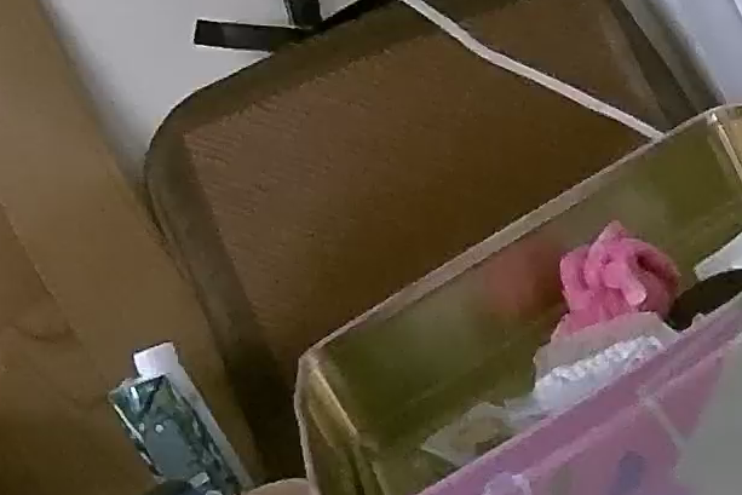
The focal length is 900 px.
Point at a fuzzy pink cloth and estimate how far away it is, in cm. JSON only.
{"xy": [619, 275], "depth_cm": 42.1}
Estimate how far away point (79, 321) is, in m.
0.565
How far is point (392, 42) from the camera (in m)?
0.592
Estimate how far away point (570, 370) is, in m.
0.351
